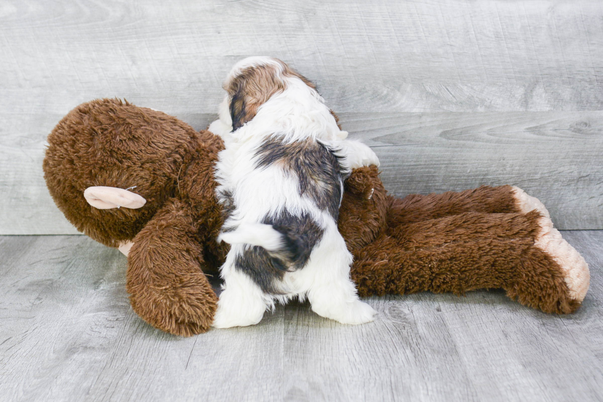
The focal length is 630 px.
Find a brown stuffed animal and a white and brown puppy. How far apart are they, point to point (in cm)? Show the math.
Brown stuffed animal: pixel (365, 221), depth ≈ 77.9 cm
White and brown puppy: pixel (283, 197), depth ≈ 66.6 cm
Gap in the image plane ≈ 10.2 cm
Depth gap = 77.9 - 66.6 = 11.3 cm
Straight-line distance = √(gap in the image plane² + depth gap²) = √(10.2² + 11.3²) = 15.2 cm
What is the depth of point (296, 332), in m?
0.702
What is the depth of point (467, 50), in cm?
85.7
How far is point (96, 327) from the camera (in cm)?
72.0
